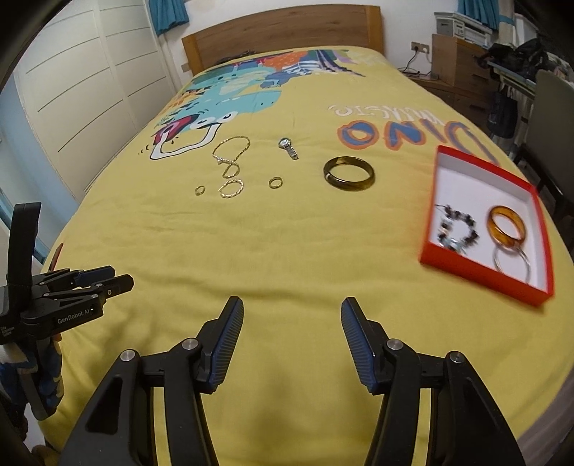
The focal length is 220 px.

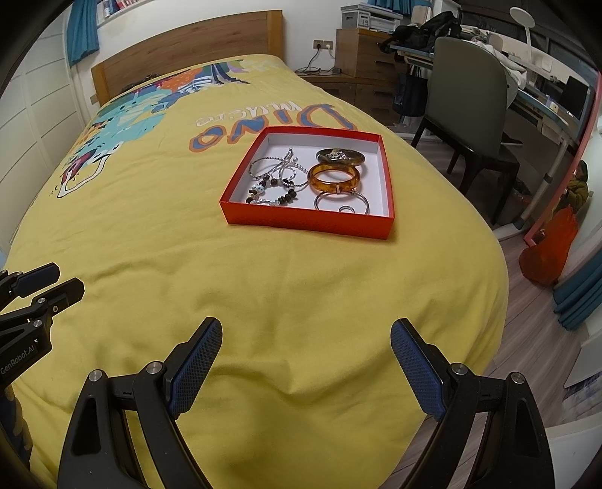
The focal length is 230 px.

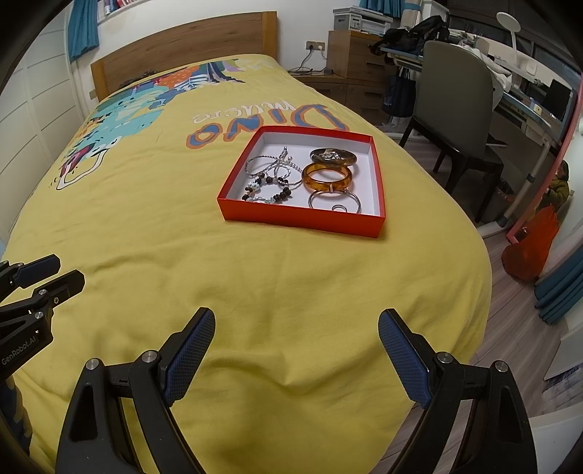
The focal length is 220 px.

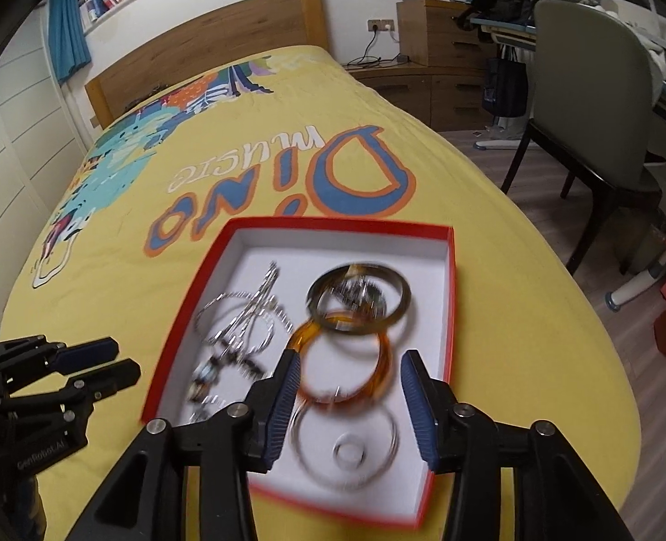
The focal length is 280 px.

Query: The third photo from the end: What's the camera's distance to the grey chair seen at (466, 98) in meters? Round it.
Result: 0.57
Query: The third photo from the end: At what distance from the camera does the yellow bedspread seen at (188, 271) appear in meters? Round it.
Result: 0.23
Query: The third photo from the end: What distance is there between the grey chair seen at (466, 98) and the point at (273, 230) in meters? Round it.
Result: 0.92
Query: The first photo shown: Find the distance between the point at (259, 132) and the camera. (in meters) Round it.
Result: 0.43
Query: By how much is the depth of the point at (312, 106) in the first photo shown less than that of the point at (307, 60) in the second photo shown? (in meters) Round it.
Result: 0.92
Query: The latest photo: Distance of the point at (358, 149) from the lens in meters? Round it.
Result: 0.37
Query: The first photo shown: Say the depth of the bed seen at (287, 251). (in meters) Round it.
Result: 0.25
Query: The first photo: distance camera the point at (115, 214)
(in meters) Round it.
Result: 0.38
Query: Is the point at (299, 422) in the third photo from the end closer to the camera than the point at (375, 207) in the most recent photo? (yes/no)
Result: Yes
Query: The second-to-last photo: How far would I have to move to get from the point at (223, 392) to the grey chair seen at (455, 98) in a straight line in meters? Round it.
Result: 1.07
